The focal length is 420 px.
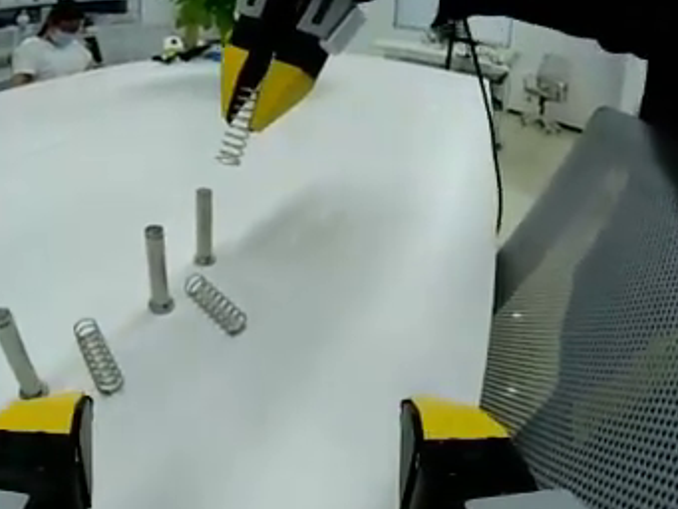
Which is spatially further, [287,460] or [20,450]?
[287,460]

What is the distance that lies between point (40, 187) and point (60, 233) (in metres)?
0.119

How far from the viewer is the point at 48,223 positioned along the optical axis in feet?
1.025

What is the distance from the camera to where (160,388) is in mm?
200

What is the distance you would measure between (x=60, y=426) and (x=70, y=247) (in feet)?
0.894

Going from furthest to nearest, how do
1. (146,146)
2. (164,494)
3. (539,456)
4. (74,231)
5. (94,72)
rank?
(94,72)
(146,146)
(74,231)
(539,456)
(164,494)

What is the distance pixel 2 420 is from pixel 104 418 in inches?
5.10

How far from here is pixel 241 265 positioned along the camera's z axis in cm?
30.7

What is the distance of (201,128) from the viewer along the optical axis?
598 mm

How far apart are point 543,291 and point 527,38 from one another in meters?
4.740

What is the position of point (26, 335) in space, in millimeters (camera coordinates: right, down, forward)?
(-187, 56, 204)

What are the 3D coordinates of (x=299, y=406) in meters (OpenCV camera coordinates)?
(-0.018, 0.079, 0.209)

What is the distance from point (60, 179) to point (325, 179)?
30.2 cm

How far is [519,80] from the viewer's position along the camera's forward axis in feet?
13.506

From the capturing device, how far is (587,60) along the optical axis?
3.607m

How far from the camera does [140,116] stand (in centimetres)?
63.5

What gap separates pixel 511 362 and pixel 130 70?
1288 millimetres

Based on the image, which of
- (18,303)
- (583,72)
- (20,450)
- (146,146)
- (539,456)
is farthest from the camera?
(583,72)

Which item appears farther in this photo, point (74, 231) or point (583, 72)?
point (583, 72)

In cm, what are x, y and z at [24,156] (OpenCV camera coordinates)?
(-41.6, -12.5, 43.8)

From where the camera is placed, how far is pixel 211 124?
0.619 metres

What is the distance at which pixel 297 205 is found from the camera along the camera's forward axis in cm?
40.5

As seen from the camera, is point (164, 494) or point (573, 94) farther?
point (573, 94)
